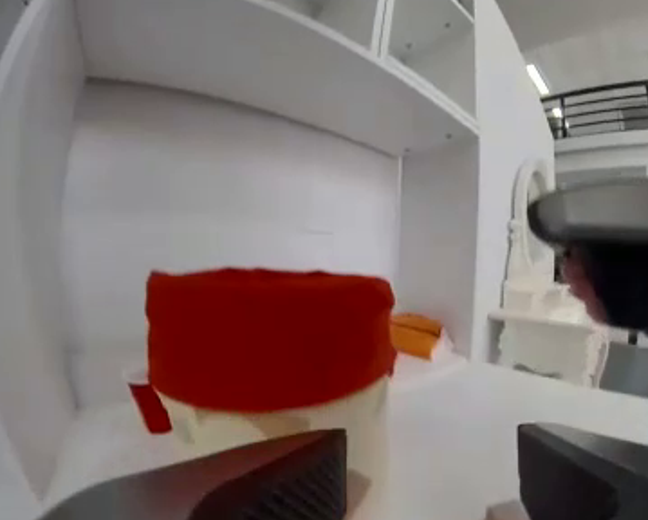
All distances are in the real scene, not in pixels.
[request] Straight-line distance, the point at [363, 98] to the point at [295, 197]?
[reply] 21.5 cm
[request] Straight-line distance, the point at [482, 497] to the point at [428, 143]?
[reply] 62.0 cm
[request] Straight-line distance, the point at [544, 398] to the point at [172, 188]?
[reply] 63.5 cm
[request] Checking: how far is the point at [295, 197] from my camera right now?
[reply] 53.9 cm
[request] How far is the point at [544, 398] from me, looking through this camera?
[reply] 26.1 cm
[request] What's the depth of the point at [363, 98] in this frame?
[reply] 43.3 cm
[request] So which is further, the point at [172, 188] or the point at [383, 154]?
[reply] The point at [383, 154]
[request] Looking at this photo, what's the depth of the point at [482, 497]?
[reply] 14.0 cm
